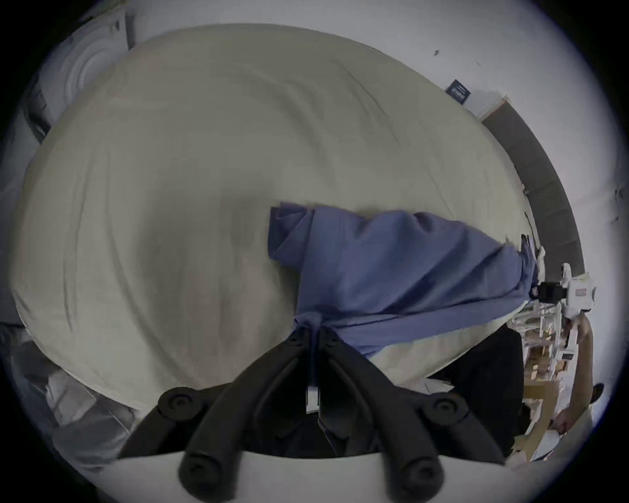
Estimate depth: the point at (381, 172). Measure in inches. 7.1 in from the camera.
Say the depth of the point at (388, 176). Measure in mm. Roughly 183 mm.
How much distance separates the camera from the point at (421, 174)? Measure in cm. It's 20.7 cm away.
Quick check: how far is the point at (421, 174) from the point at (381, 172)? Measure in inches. Approximately 3.0 in.
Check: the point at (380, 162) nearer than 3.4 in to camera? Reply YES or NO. NO.
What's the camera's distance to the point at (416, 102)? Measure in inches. Approximately 11.6 in.
